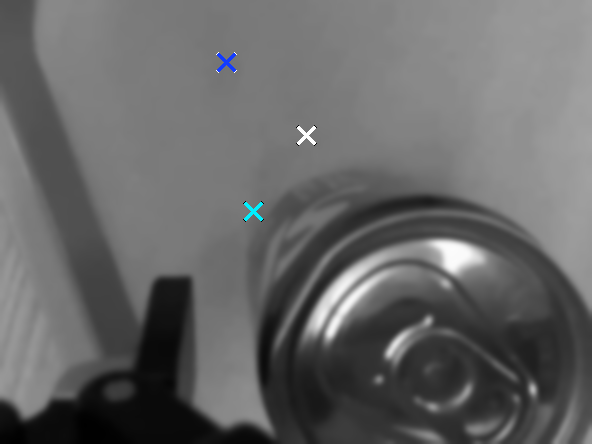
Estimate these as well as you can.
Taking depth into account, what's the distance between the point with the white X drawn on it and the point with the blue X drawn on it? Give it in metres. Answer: 0.031 m
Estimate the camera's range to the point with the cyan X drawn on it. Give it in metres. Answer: 0.241 m
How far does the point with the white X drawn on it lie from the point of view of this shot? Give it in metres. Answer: 0.240 m
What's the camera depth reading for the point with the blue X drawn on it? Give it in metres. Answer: 0.237 m
